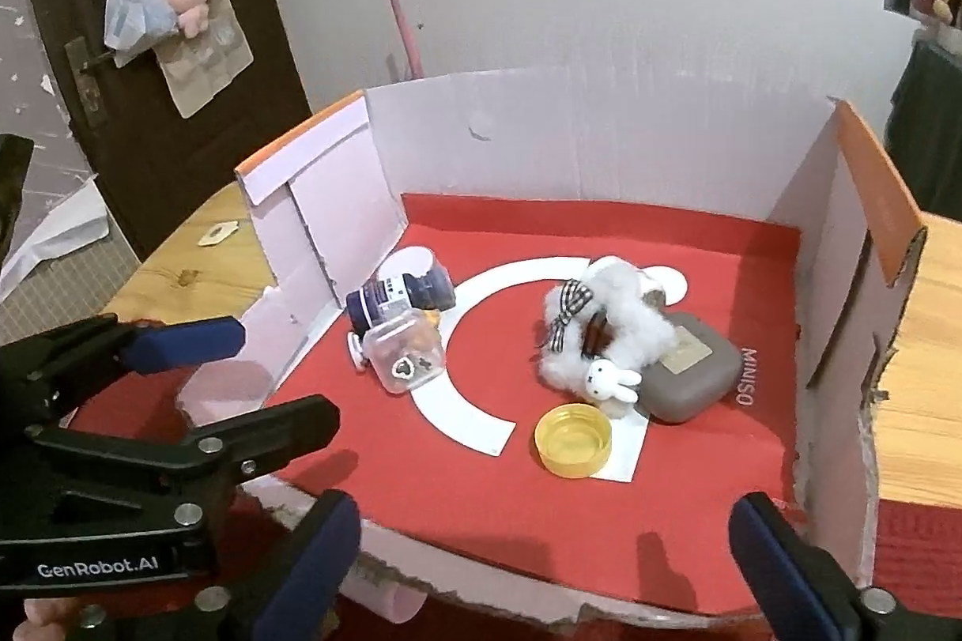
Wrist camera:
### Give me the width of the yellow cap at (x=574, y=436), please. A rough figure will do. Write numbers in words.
three centimetres

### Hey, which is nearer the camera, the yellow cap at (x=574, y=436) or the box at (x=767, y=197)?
the yellow cap

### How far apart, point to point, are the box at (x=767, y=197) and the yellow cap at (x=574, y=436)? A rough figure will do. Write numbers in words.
sixteen centimetres

